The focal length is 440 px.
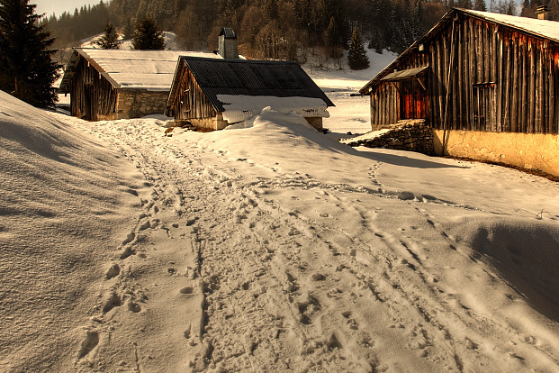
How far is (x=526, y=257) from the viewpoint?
6013mm

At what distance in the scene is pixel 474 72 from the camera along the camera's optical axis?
15982 mm

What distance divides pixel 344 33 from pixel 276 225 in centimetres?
7576

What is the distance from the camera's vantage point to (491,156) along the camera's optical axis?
51.4 ft

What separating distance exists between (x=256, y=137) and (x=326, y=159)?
8.92 feet

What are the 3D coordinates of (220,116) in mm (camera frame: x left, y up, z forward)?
(2353, 2926, 18408)

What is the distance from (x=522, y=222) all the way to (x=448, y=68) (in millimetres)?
12043

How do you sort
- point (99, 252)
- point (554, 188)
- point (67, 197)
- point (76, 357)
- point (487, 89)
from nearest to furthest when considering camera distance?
point (76, 357) → point (99, 252) → point (67, 197) → point (554, 188) → point (487, 89)

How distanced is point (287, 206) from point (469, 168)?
9.67m

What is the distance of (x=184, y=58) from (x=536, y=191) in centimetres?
1654

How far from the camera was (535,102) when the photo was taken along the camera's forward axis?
13838mm

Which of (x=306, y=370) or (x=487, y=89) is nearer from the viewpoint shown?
(x=306, y=370)

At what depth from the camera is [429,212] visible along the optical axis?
24.0ft

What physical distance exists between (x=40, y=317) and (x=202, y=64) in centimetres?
1821

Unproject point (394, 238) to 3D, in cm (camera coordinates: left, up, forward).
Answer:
(-166, -73, 619)

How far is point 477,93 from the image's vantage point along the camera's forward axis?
15975 millimetres

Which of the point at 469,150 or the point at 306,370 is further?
the point at 469,150

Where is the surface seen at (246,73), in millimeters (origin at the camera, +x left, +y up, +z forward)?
(1551, 5502, 21212)

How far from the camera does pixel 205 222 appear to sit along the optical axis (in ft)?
22.6

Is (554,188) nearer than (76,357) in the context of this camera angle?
No

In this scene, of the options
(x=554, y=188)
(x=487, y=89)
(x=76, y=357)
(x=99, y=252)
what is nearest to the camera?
(x=76, y=357)

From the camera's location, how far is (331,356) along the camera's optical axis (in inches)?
157

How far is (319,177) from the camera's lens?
9.52m
